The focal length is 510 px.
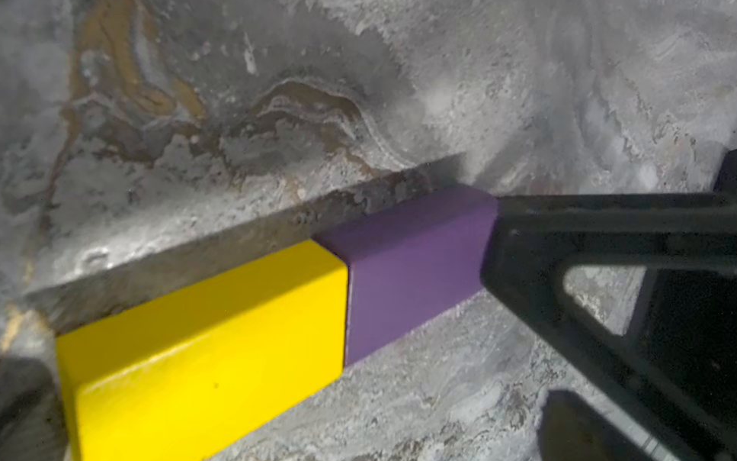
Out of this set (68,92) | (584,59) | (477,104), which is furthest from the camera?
(584,59)

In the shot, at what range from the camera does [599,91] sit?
0.222 metres

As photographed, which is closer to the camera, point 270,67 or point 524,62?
point 270,67

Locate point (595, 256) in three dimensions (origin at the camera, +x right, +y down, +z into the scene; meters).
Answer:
(0.050, 0.004, 0.127)

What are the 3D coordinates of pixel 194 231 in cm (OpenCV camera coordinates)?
(-3.7, 0.0, 10.5)

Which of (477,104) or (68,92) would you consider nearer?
(68,92)

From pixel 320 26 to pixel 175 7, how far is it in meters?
0.035

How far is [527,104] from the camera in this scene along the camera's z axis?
0.184 meters

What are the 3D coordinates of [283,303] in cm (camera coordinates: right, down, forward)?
(-1.8, 1.3, 10.9)

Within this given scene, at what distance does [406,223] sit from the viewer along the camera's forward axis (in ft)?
0.461

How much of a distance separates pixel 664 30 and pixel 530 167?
0.374ft

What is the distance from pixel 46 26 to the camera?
0.071 metres

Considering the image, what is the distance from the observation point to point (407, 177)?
0.149 metres

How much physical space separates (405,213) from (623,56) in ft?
0.470

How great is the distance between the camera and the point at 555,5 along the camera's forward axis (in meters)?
0.175

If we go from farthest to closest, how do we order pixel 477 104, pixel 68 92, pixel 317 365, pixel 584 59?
pixel 584 59
pixel 477 104
pixel 317 365
pixel 68 92

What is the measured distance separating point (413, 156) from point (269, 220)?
0.163ft

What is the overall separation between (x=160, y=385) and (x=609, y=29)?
204mm

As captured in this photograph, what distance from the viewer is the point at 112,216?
91 millimetres

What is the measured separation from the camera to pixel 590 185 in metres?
0.246

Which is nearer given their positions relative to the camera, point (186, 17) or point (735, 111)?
point (186, 17)

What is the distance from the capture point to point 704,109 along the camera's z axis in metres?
0.331
